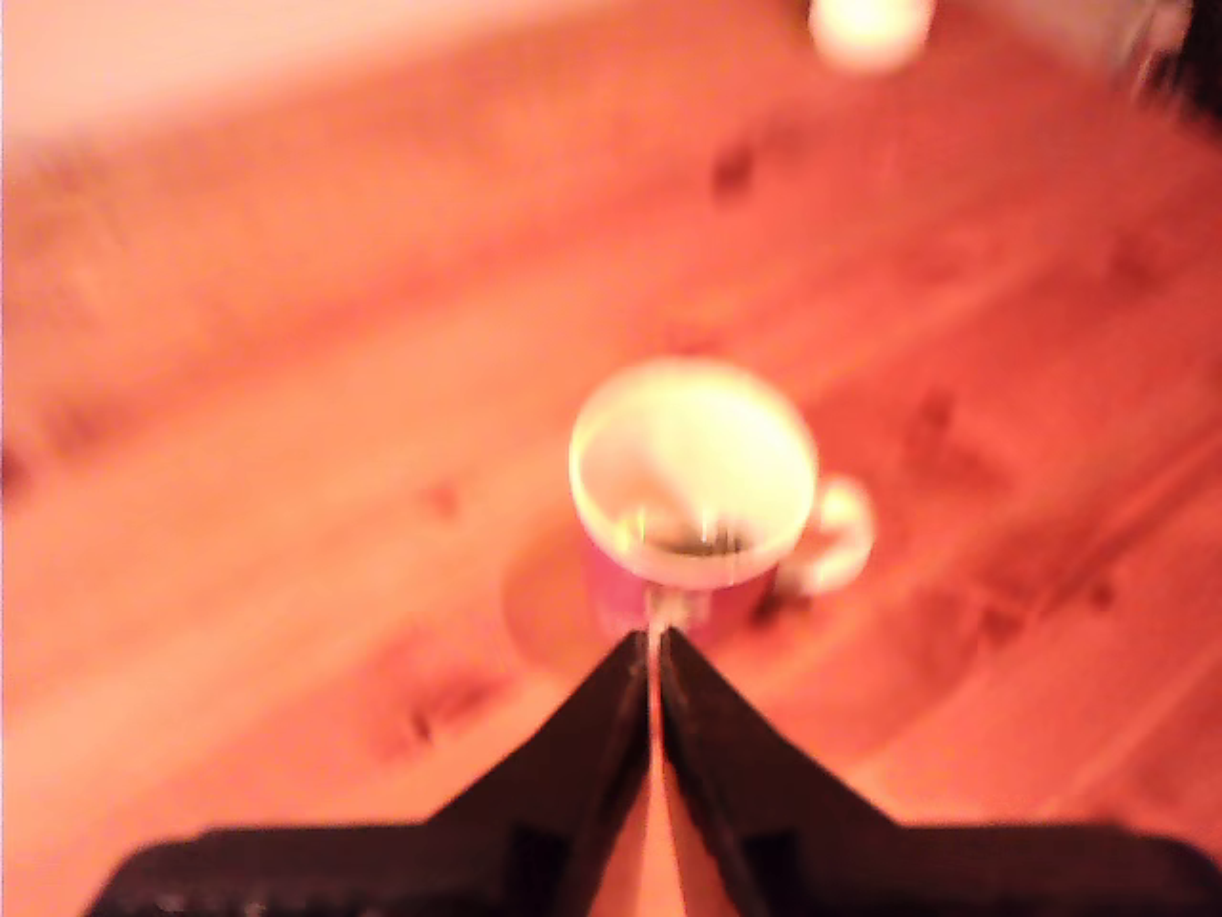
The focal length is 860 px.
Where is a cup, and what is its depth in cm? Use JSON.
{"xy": [697, 488], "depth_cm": 33.8}
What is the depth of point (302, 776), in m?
0.30
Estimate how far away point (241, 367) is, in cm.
40.4
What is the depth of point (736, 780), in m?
0.08
